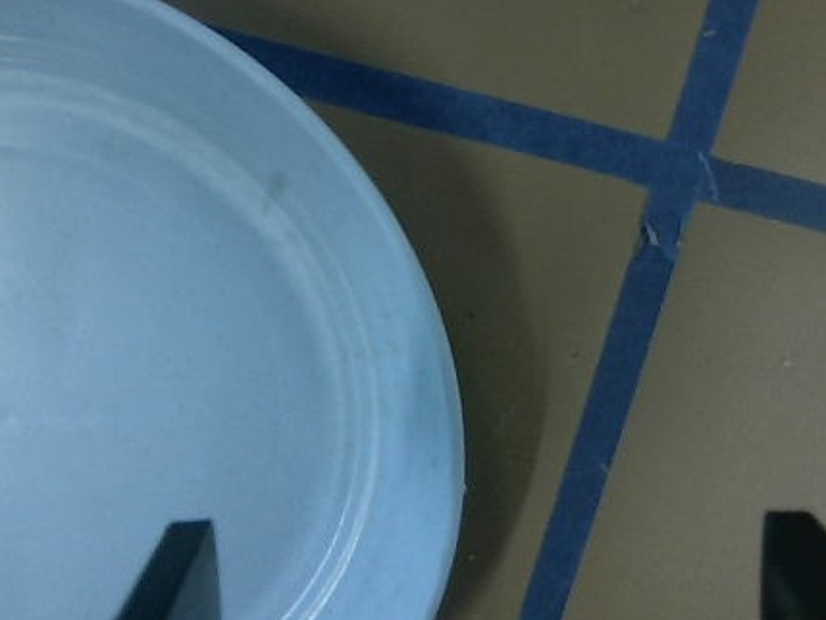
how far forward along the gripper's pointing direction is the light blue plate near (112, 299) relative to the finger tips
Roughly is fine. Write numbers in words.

four centimetres

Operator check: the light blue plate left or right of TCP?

left

